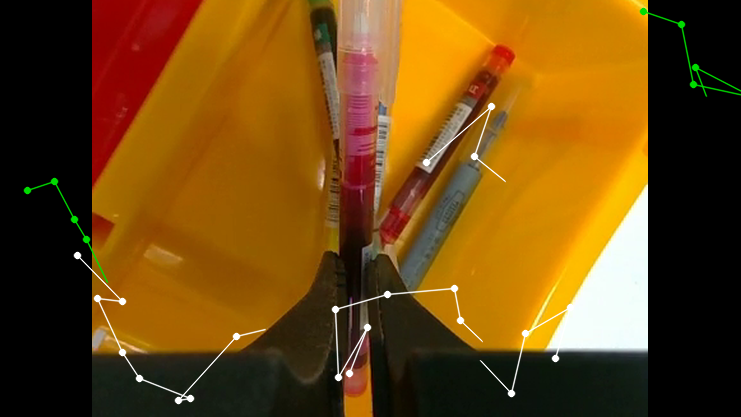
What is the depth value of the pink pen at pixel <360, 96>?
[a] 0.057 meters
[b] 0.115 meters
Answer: [b]
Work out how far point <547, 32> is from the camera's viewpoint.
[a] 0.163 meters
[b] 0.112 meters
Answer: [a]
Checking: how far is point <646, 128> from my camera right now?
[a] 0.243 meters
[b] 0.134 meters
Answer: [b]
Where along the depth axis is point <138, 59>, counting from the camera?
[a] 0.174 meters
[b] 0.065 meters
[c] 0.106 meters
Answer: [c]
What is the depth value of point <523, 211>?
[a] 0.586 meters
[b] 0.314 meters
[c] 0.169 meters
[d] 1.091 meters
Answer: [c]
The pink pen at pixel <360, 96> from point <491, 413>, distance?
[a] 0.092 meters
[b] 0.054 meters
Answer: [a]
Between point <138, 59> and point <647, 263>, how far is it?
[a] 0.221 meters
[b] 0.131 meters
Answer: [a]
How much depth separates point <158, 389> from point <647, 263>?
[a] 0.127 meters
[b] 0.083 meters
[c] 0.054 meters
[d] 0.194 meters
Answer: [d]
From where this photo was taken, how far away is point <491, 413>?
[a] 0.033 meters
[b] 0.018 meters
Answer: [a]
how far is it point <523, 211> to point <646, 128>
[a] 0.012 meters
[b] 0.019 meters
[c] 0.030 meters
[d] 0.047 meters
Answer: [d]
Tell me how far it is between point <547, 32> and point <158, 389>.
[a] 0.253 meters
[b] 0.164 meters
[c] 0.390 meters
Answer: [b]
